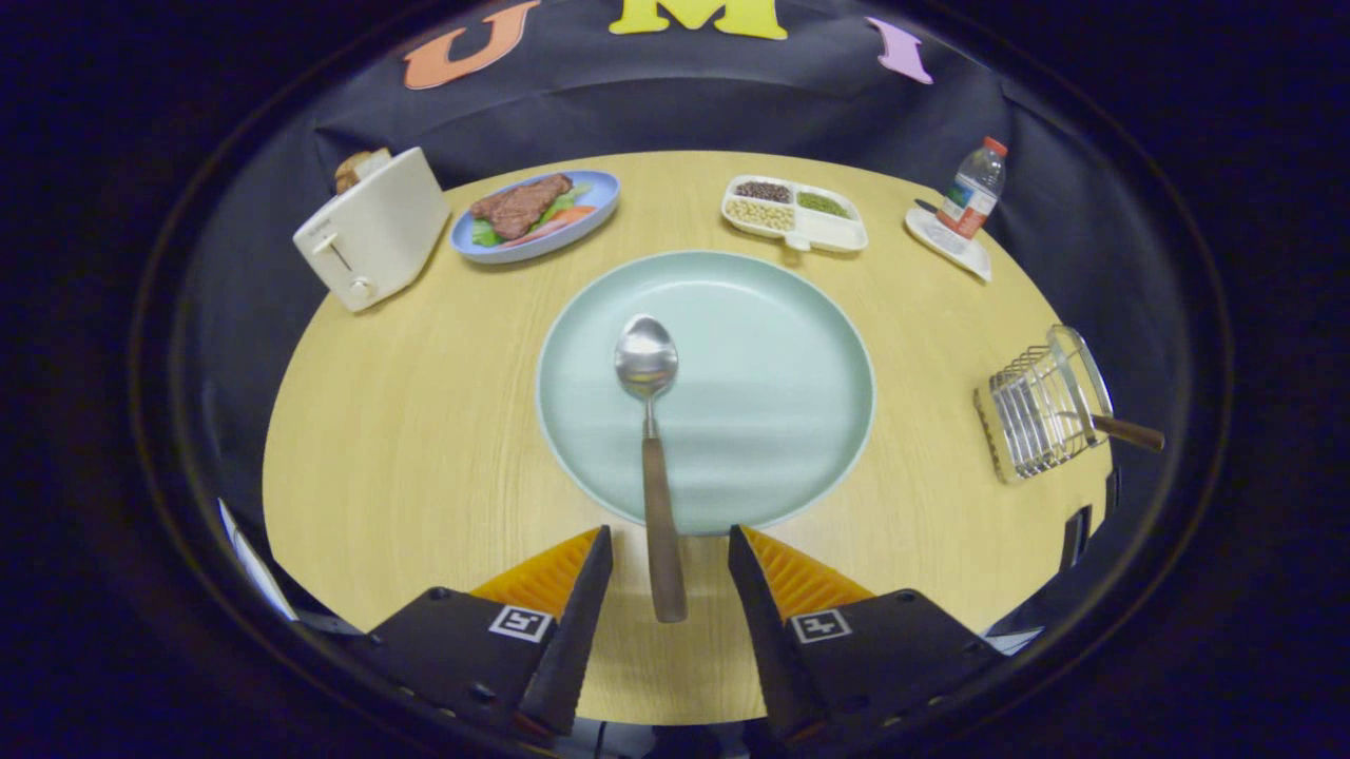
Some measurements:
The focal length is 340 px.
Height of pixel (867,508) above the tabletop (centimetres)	0.0
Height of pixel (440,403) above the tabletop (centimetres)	0.0
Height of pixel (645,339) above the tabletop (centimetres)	1.7
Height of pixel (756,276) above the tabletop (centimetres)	2.1
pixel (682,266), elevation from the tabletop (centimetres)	2.0
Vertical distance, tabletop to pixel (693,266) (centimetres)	2.0
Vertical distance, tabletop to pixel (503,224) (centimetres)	3.6
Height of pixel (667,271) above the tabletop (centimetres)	1.8
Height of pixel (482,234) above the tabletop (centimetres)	2.4
